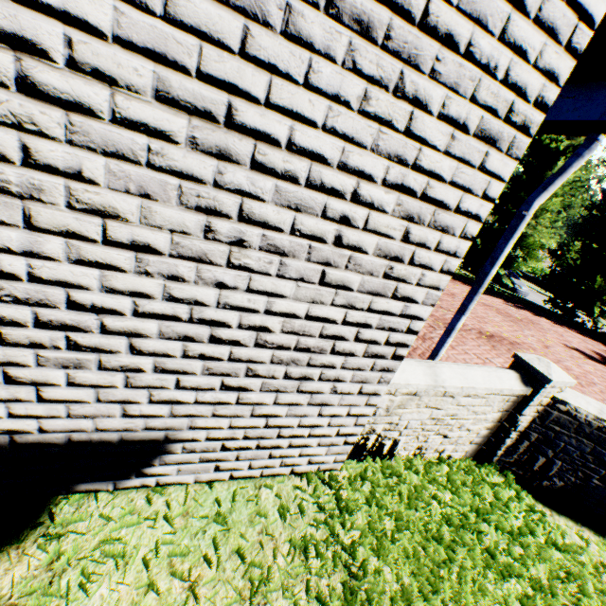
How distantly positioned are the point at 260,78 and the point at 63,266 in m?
1.11

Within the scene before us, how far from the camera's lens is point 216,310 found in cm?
159

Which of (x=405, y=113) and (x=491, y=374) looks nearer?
(x=405, y=113)

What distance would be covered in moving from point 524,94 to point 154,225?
1858 millimetres

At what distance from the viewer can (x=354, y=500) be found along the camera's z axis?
2602 mm

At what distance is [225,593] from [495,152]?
119 inches

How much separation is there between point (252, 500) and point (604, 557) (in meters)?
3.85

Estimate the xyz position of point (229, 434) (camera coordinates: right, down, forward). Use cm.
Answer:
(-51, 91, 210)

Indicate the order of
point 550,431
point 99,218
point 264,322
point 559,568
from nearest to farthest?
point 99,218 < point 264,322 < point 559,568 < point 550,431

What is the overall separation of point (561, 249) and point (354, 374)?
57119 mm

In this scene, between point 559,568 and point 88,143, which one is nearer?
point 88,143

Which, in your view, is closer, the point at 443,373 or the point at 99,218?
the point at 99,218

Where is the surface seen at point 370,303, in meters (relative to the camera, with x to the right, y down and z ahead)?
(0.42, 0.00, 1.87)

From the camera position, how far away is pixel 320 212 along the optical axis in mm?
1484

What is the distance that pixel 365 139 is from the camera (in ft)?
4.51

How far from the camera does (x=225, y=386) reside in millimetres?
1871

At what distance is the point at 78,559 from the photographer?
1765mm

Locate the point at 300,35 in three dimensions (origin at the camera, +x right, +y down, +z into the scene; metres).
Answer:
(-0.01, -0.99, 1.12)

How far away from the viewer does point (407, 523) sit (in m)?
2.65

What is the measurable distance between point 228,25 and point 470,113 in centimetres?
113

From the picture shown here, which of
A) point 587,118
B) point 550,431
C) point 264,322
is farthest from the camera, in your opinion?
point 550,431

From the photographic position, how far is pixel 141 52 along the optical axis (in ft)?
3.36

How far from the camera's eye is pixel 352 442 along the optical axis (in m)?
2.60
